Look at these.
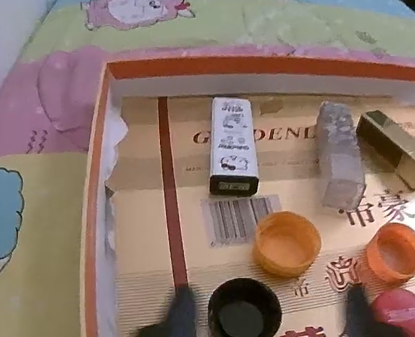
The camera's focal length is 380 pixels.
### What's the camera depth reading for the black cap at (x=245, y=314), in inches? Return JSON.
{"answer_in": 5.9}

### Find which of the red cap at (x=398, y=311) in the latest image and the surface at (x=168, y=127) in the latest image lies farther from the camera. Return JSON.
{"answer": "surface at (x=168, y=127) in the latest image"}

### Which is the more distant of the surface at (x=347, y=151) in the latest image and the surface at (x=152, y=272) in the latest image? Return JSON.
{"answer": "surface at (x=347, y=151) in the latest image"}

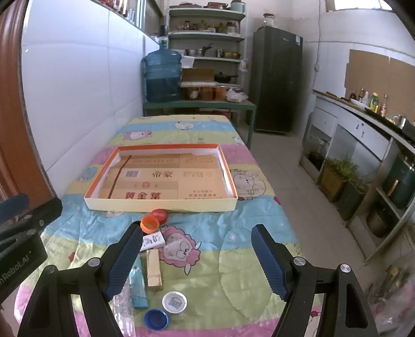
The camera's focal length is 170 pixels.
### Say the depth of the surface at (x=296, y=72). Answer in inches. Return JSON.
{"answer_in": 71.9}

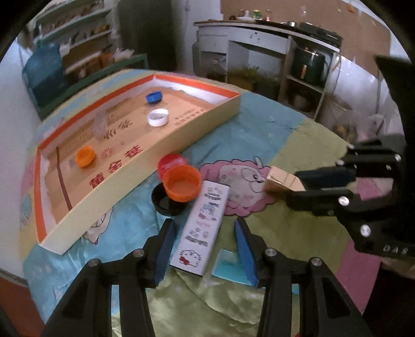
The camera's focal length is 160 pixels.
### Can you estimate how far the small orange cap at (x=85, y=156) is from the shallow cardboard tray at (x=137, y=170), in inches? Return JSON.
{"answer_in": 3.8}

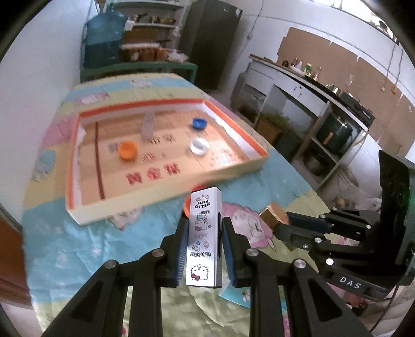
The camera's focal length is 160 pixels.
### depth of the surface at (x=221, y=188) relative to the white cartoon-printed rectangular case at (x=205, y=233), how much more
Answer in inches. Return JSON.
{"answer_in": 4.4}

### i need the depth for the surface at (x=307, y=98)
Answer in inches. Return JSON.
{"answer_in": 35.0}

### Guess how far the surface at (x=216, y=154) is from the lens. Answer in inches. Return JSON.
{"answer_in": 10.7}

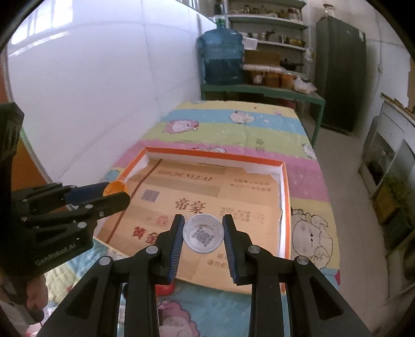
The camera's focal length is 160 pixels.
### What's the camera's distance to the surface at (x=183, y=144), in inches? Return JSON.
{"answer_in": 15.8}

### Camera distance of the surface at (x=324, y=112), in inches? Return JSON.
{"answer_in": 55.6}

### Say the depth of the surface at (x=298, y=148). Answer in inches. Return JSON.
{"answer_in": 14.1}

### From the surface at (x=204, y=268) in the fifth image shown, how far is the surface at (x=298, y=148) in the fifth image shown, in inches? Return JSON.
{"answer_in": 14.0}

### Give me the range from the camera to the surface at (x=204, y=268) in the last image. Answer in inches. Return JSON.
{"answer_in": 7.2}

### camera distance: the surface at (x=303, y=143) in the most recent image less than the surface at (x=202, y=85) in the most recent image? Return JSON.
{"answer": true}

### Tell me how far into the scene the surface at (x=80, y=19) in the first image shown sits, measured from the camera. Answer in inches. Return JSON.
{"answer_in": 14.3}

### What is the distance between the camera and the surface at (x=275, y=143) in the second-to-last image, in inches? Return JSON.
{"answer_in": 52.0}

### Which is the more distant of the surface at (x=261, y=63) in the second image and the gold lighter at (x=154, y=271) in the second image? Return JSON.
{"answer": "surface at (x=261, y=63) in the second image"}

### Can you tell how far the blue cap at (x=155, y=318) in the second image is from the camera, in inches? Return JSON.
{"answer_in": 5.6}

